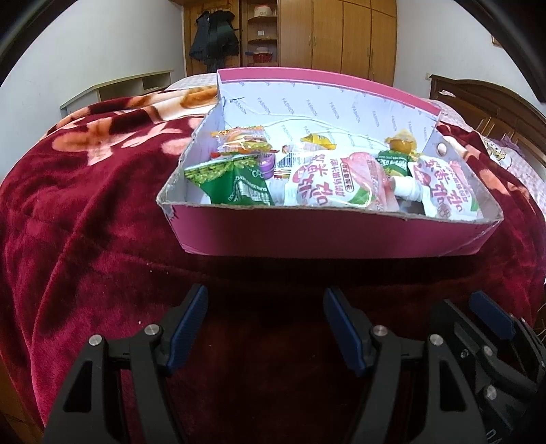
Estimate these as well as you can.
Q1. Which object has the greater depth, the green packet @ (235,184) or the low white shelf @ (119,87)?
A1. It would be the low white shelf.

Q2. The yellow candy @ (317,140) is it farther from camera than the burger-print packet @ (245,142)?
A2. Yes

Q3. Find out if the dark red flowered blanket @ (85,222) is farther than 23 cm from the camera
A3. No

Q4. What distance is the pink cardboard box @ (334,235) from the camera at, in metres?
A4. The pink cardboard box @ (334,235) sits about 0.110 m away.

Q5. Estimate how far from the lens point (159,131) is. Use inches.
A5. It's 10.1 in away.

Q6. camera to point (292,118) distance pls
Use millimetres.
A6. I'd estimate 212 mm.

